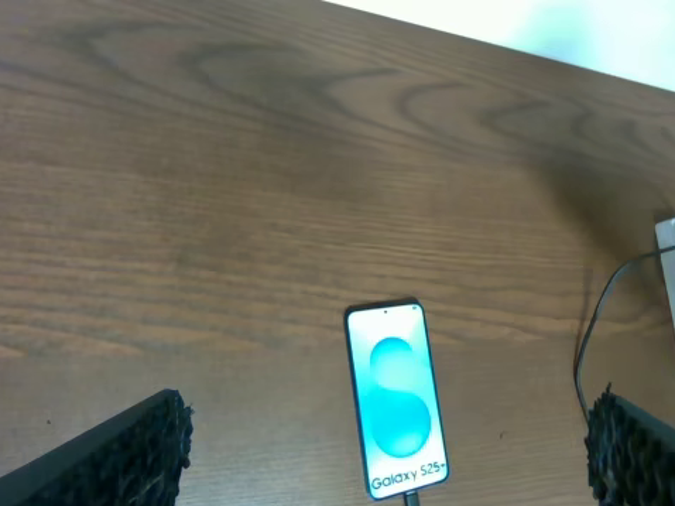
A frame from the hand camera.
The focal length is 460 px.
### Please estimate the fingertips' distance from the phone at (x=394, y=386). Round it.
The fingertips are 32 cm from the phone at (x=394, y=386).

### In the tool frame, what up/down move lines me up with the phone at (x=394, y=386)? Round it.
For the arm to point straight at the phone at (x=394, y=386), its up/down shift in gripper coordinates is 21 cm down.

